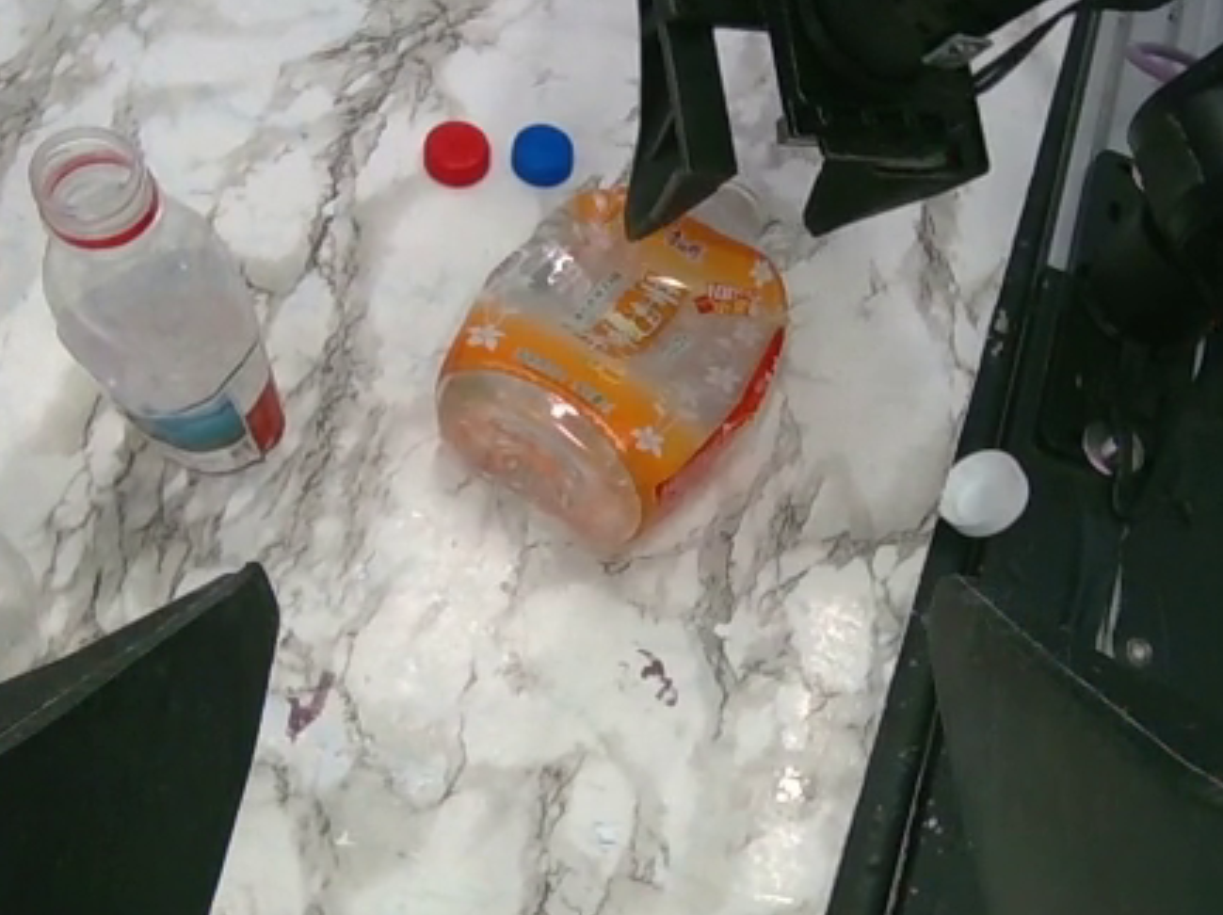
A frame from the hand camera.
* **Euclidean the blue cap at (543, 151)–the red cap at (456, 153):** 1.7 inches
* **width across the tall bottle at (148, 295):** 2.4 inches
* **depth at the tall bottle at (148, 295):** 13.0 inches
